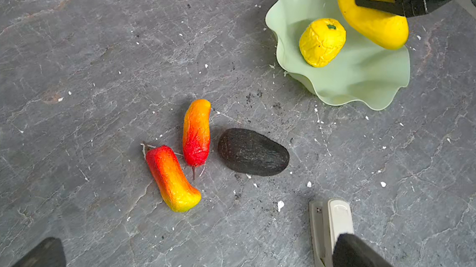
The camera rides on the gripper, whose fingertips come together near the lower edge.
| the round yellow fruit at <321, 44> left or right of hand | right |
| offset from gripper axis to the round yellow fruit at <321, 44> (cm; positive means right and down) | (19, 4) |
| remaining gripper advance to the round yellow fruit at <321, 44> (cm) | 36 |
